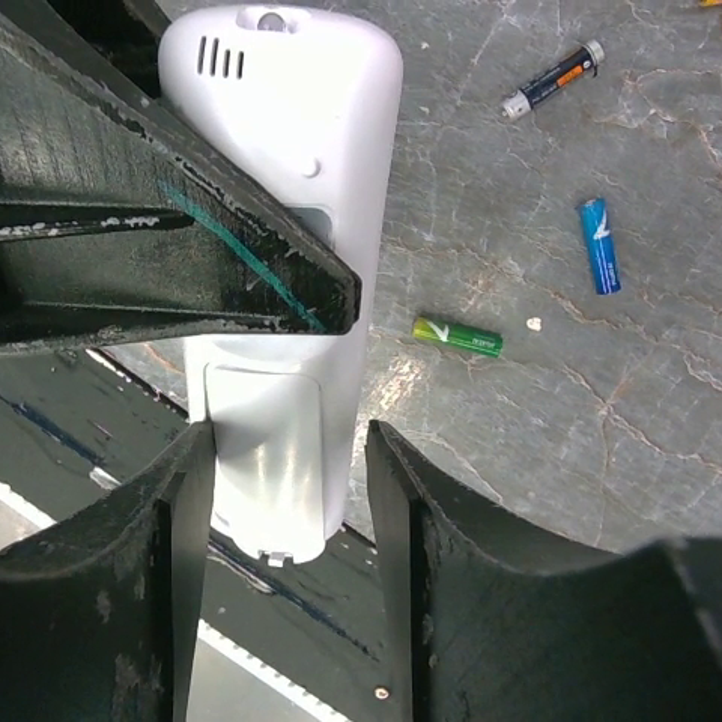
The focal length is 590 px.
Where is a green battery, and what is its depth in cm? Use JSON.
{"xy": [458, 334], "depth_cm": 28.2}
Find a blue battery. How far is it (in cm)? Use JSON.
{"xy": [599, 244], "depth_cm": 25.7}
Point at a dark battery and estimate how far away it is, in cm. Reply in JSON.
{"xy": [552, 78], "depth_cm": 24.2}
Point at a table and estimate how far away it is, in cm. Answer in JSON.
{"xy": [662, 391], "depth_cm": 28.1}
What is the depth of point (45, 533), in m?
0.084
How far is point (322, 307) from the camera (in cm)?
11.1
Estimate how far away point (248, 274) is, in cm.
11.0
